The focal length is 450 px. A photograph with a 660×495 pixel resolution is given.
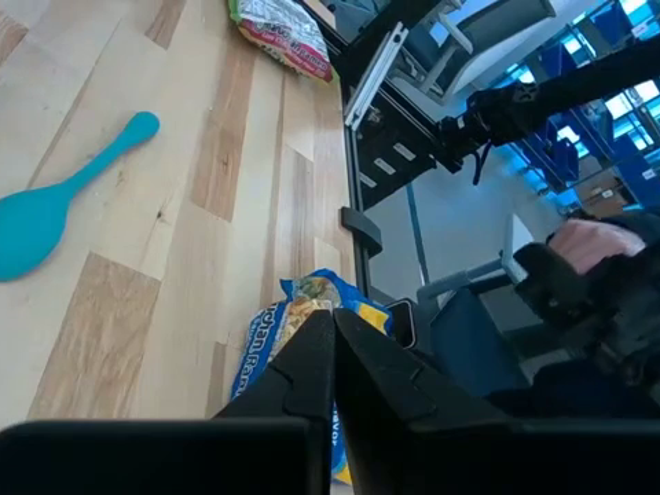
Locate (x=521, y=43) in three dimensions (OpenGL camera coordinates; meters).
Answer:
(1.457, 1.561, -3.513)

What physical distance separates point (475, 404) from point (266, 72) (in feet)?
1.630

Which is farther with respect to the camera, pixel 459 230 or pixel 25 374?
pixel 459 230

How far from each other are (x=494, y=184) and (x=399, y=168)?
396.7cm

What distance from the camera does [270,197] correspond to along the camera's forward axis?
393 mm

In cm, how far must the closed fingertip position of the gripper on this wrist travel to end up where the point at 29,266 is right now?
18.5

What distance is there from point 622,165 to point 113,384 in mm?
5291

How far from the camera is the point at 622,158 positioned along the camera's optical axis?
4.514 m

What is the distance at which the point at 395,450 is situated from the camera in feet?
0.205

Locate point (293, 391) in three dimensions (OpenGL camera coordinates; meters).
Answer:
(-0.005, -0.021, -0.065)

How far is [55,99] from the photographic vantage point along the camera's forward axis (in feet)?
0.911

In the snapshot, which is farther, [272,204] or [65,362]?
[272,204]

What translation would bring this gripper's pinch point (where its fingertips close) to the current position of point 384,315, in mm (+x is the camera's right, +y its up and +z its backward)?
(40, -34, -246)

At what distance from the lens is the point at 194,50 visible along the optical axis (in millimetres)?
419

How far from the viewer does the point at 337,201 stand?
1.557 ft

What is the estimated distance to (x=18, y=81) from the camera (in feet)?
0.866

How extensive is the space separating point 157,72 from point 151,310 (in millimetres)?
216

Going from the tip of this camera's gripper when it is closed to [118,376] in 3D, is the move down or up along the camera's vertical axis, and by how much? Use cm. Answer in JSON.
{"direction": "down", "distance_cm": 4.8}

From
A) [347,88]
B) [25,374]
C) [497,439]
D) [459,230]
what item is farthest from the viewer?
[459,230]

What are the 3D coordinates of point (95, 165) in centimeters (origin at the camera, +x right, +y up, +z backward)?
(-14.8, 5.2, -26.9)

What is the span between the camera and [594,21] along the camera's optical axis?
3.790 metres

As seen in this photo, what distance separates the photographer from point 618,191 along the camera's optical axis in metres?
4.652

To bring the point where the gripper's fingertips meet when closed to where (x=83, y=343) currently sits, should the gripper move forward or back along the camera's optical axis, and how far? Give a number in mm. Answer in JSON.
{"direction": "forward", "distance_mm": 111}

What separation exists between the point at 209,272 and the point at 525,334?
123.3 cm

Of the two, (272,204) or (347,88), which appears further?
(347,88)

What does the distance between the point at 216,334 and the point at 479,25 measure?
2.742 meters

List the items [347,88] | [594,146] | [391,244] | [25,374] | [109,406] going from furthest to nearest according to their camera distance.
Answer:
[594,146], [391,244], [347,88], [109,406], [25,374]
